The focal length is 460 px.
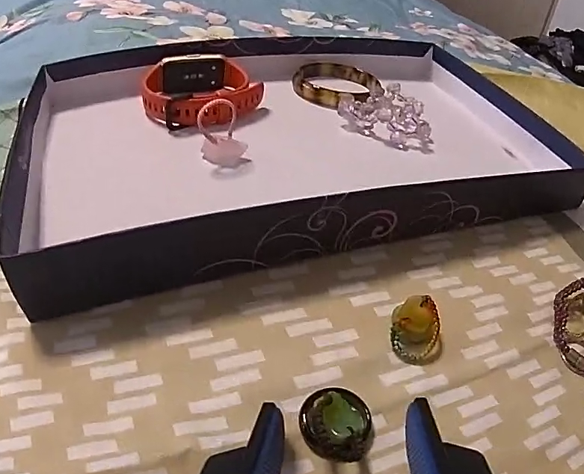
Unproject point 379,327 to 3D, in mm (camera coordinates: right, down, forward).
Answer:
(32, 33, 163)

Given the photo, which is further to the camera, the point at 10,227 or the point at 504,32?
the point at 504,32

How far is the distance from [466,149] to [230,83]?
6.16 inches

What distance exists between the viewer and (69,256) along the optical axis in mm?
137

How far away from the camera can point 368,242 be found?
7.55 inches

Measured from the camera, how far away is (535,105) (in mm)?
370

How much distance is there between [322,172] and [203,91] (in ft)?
0.371

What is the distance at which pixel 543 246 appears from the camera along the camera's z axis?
0.211 metres

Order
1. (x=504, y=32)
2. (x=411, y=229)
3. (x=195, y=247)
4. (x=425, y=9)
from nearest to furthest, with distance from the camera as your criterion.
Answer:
1. (x=195, y=247)
2. (x=411, y=229)
3. (x=425, y=9)
4. (x=504, y=32)

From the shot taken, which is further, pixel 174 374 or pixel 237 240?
pixel 237 240

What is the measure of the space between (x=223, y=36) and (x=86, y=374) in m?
0.548

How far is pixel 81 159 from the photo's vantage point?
0.225 meters

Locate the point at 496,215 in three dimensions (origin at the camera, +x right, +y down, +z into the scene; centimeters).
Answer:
(10.1, -1.3, 21.4)

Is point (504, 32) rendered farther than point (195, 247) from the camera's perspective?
Yes

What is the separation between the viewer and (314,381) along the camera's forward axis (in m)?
0.143

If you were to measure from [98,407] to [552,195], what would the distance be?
23.6 cm

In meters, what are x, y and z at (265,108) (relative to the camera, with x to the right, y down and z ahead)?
(-0.017, -0.080, 0.280)

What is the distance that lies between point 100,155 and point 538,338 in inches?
8.99

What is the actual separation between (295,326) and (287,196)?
75 mm

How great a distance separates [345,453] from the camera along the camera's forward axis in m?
0.121

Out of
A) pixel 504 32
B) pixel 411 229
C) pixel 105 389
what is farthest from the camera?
pixel 504 32

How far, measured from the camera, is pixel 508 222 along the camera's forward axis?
0.728 ft

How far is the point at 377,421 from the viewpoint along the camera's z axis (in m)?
0.134
